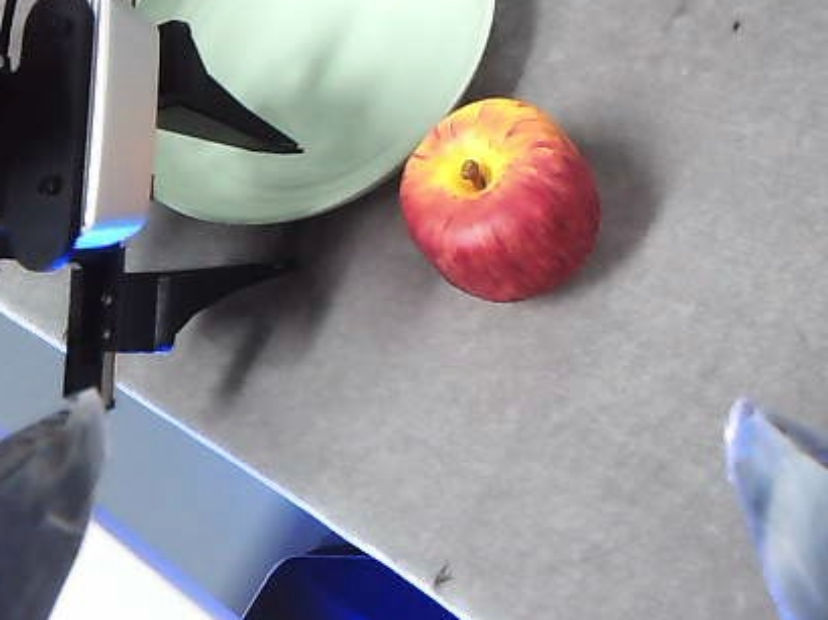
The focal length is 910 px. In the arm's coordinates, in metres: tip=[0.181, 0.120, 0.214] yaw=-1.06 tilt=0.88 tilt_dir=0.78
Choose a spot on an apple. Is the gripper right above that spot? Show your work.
Apple: pixel (499, 202)
Spot straight below the gripper: (603, 591)
Gap right in the image ~ -0.015 m
Gap up in the image ~ 0.118 m
Image right, in the arm's axes = (cos(yaw), sin(yaw)) = (cos(-1.06), sin(-1.06)) = (0.489, -0.872)
Image up, in the arm's axes = (-sin(yaw), cos(yaw)) = (0.872, 0.489)
Move = gap right * image right + gap up * image up = -0.015 * (0.489, -0.872) + 0.118 * (0.872, 0.489) = (0.096, 0.071) m
New position = tip + move = (0.181, 0.120) + (0.096, 0.071) = (0.277, 0.191) m
Distance to move = sqrt(0.096**2 + 0.071**2) = 0.119 m
Lined up (within 0.02 m)? 0.119 >= 0.02, so no
